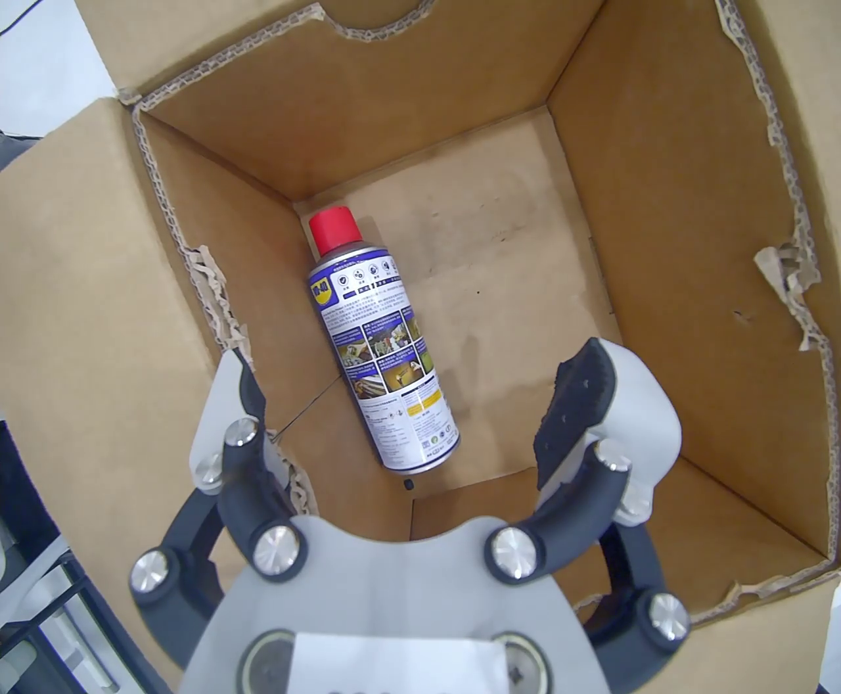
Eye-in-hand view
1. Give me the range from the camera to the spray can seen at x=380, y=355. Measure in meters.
0.206 m
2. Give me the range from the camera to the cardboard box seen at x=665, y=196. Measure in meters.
0.157 m
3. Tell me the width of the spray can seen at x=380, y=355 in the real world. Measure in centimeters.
6.0 cm
